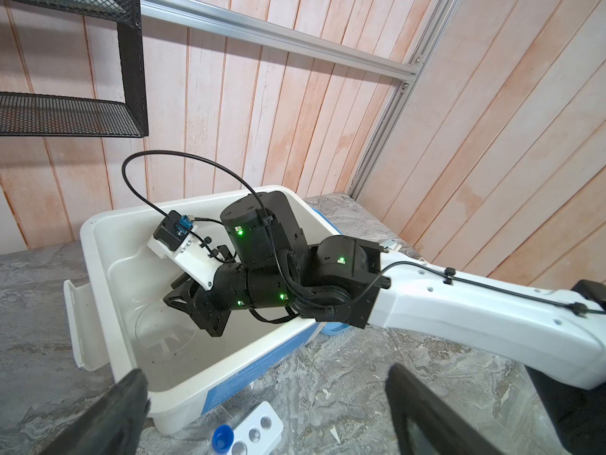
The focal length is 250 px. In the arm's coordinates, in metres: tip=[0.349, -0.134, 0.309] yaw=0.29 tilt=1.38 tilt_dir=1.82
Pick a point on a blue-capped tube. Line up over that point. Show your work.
Blue-capped tube: pixel (222, 436)
Where the gripper would land: below the image
Offset right in the image ≈ -0.005 m
Offset up in the image ≈ 0.023 m
Image right, in the arm's axes = (cos(yaw), sin(yaw)) = (cos(0.29), sin(0.29)) = (0.958, 0.286)
Image up, in the arm's axes = (-sin(yaw), cos(yaw)) = (-0.286, 0.958)
Move = offset right · image right + offset up · image up = -0.005 · (0.958, 0.286) + 0.023 · (-0.286, 0.958) = (-0.011, 0.021) m
Target = tip + move = (0.349, -0.134) + (-0.011, 0.021) = (0.338, -0.113) m
Distance to move = √((-0.011)² + 0.021²) = 0.024 m
Lined up to begin with (within 0.02 m)? 0.024 ≥ 0.02, so no
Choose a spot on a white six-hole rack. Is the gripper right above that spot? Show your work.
White six-hole rack: pixel (259, 427)
Where the gripper would land: below the image
Offset right in the image ≈ 0.046 m
Offset up in the image ≈ 0.066 m
Image right, in the arm's axes = (cos(yaw), sin(yaw)) = (cos(0.29), sin(0.29)) = (0.958, 0.286)
Image up, in the arm's axes = (-sin(yaw), cos(yaw)) = (-0.286, 0.958)
Move = offset right · image right + offset up · image up = 0.046 · (0.958, 0.286) + 0.066 · (-0.286, 0.958) = (0.025, 0.076) m
Target = tip + move = (0.349, -0.134) + (0.025, 0.076) = (0.374, -0.058) m
Distance to move = √(0.025² + 0.076²) = 0.080 m
Lined up (within 0.02 m)? 0.080 ≥ 0.02, so no
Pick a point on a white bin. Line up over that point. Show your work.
White bin: pixel (99, 252)
Where the gripper would land: below the image
Offset right in the image ≈ -0.160 m
Offset up in the image ≈ 0.172 m
Image right, in the arm's axes = (cos(yaw), sin(yaw)) = (cos(0.29), sin(0.29)) = (0.958, 0.286)
Image up, in the arm's axes = (-sin(yaw), cos(yaw)) = (-0.286, 0.958)
Move = offset right · image right + offset up · image up = -0.160 · (0.958, 0.286) + 0.172 · (-0.286, 0.958) = (-0.202, 0.119) m
Target = tip + move = (0.349, -0.134) + (-0.202, 0.119) = (0.147, -0.015) m
Distance to move = √((-0.202)² + 0.119²) = 0.234 m
Lined up to begin with (within 0.02 m)? 0.234 ≥ 0.02, so no
